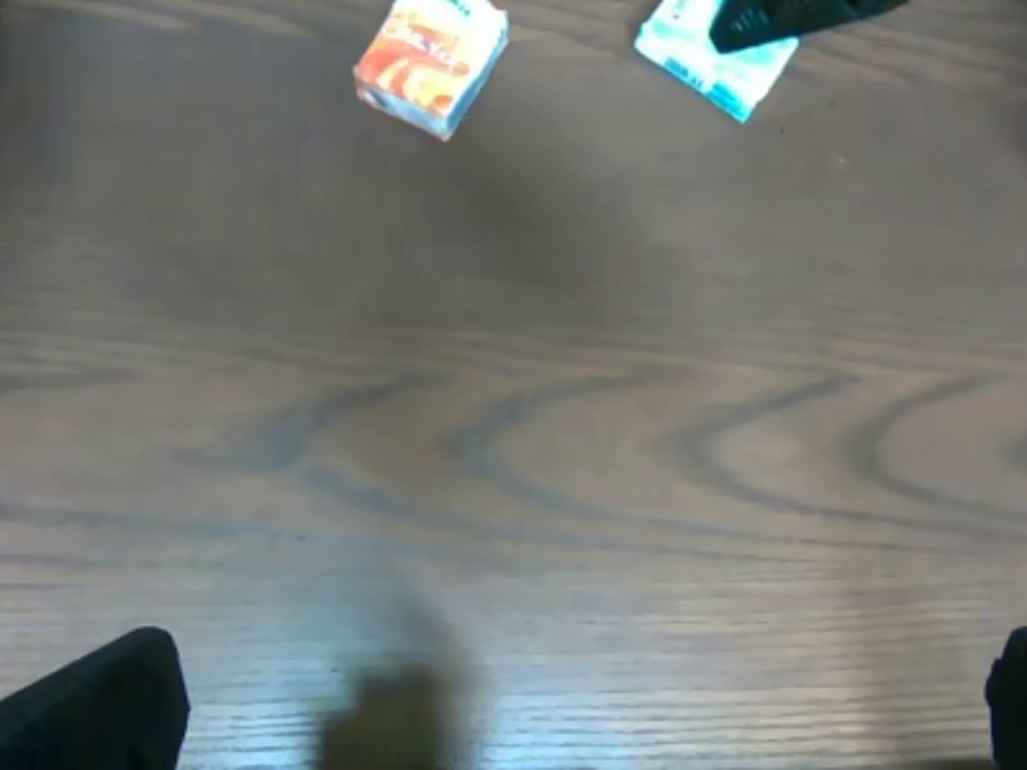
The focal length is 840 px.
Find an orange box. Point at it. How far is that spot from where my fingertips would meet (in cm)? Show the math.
Where the fingertips would meet: pixel (569, 679), depth ≈ 9.5 cm
Orange box: pixel (427, 62), depth ≈ 41.3 cm
Forward = object depth - fingertip depth = 41.3 - 9.5 = 31.8 cm
Right of the fingertips ≈ -7.4 cm
Down from the fingertips ≈ -19.4 cm
Straight-line distance = √(forward² + right² + down²) = √(31.8² + (-7.4)² + (-19.4)²) = 38.0 cm
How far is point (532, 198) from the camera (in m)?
0.440
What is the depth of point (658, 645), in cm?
40.5
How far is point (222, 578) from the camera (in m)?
0.375
